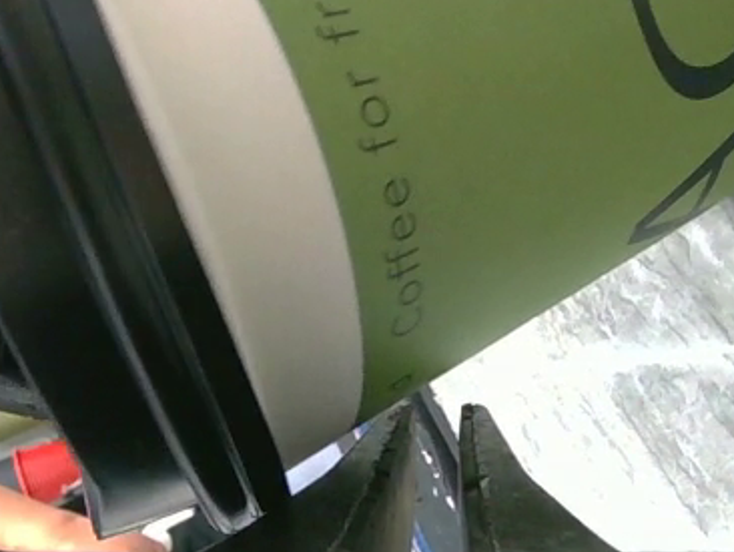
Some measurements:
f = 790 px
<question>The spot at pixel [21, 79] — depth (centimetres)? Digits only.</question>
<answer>7.0</answer>
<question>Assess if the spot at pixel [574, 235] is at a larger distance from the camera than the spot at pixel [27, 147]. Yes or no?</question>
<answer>Yes.</answer>
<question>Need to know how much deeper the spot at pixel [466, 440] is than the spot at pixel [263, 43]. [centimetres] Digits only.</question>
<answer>4.4</answer>
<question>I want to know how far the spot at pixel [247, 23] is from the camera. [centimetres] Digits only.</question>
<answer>7.5</answer>
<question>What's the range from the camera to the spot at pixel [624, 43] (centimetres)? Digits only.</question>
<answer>9.5</answer>
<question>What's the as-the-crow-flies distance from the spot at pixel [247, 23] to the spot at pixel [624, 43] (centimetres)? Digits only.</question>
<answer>4.7</answer>
